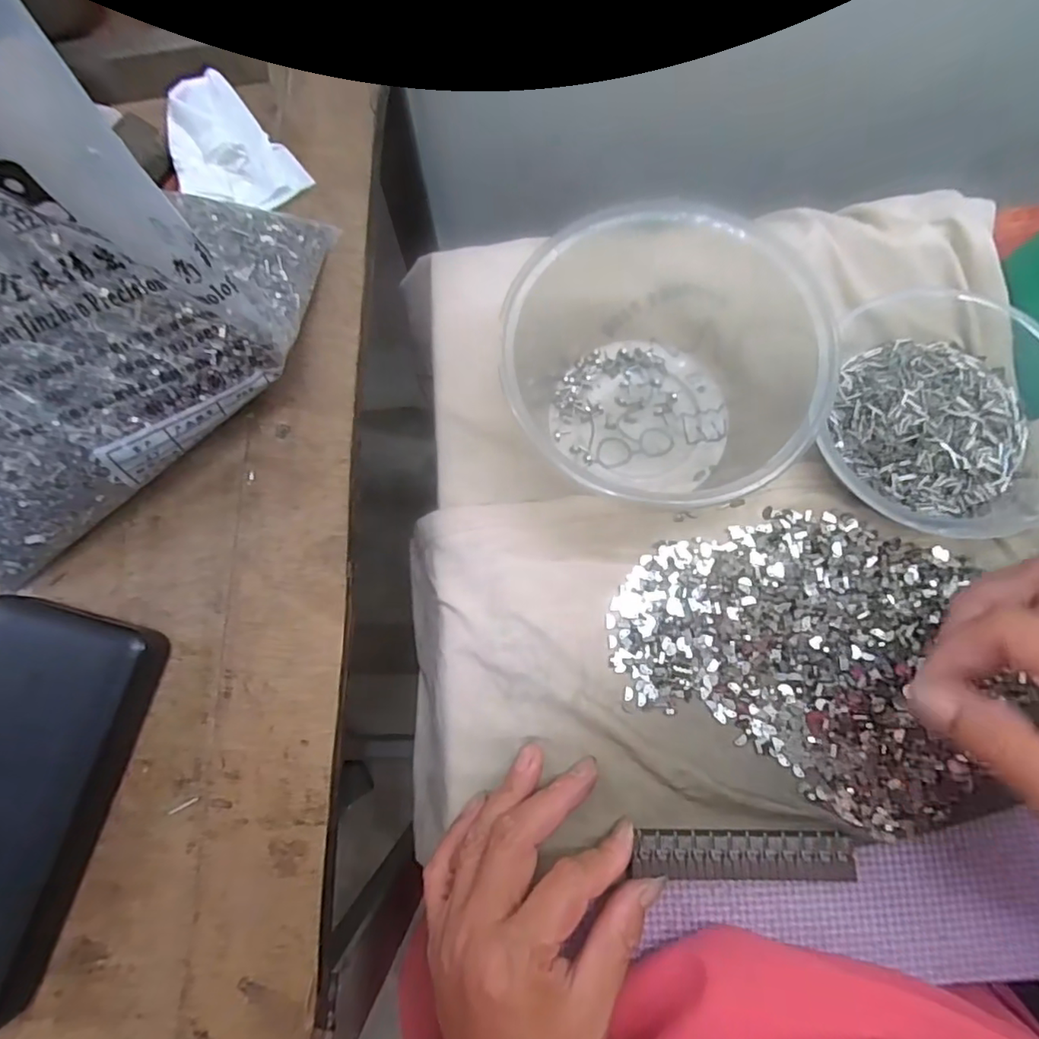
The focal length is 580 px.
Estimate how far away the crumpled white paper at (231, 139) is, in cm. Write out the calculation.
Opposite edges: (169, 91), (275, 210)
Physical span ≈ 8.2 cm
Span in the image = √((275 - 169)² + (210 - 91)²) = 159 px
Depth = focal length × physical span / span in the image = 580 × 8.2 / 159 = 29.9 cm
